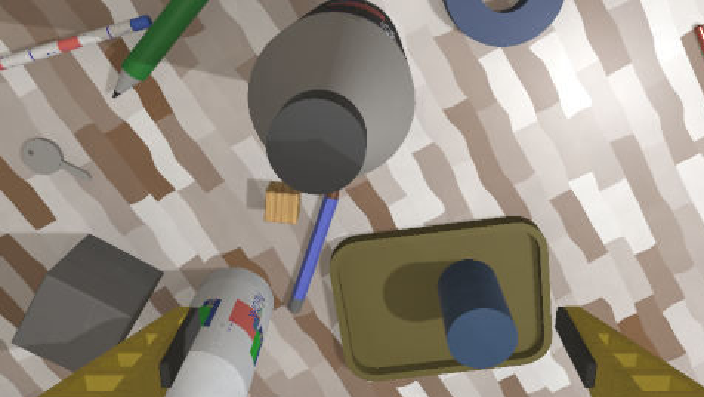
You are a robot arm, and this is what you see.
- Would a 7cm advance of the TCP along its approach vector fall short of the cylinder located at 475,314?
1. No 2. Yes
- 2. Yes
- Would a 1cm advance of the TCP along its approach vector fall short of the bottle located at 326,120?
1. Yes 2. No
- 1. Yes
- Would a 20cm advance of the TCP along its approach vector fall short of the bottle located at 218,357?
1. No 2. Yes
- 1. No
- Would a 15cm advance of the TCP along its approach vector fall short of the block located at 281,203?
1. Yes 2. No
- 1. Yes
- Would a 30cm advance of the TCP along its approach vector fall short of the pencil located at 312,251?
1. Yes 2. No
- 2. No
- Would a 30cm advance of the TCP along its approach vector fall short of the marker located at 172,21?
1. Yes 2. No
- 2. No
